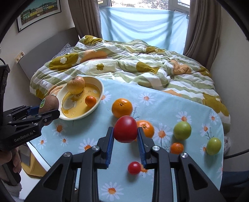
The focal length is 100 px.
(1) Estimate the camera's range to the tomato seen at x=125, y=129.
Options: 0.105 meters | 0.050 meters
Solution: 0.105 meters
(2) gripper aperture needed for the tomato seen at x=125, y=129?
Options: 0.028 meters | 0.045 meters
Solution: 0.028 meters
